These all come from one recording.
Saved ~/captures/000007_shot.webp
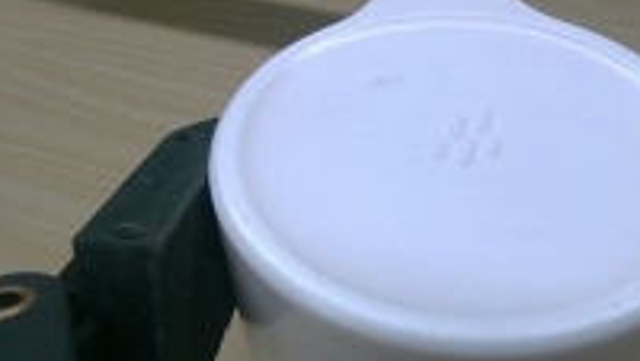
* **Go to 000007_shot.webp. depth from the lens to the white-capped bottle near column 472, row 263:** 6.6 centimetres
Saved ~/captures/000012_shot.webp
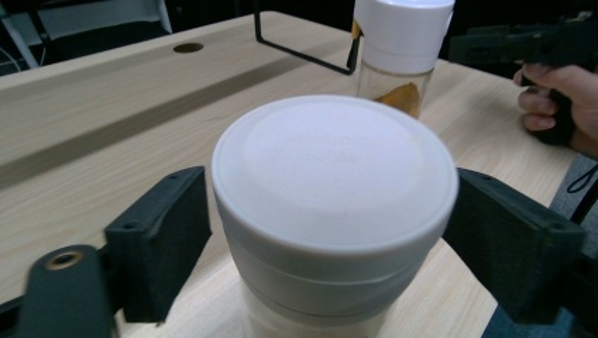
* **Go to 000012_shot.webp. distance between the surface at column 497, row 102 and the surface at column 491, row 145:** 12.1 centimetres
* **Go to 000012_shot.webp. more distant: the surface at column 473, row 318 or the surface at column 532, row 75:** the surface at column 532, row 75
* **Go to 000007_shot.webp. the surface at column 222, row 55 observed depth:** 32.7 centimetres
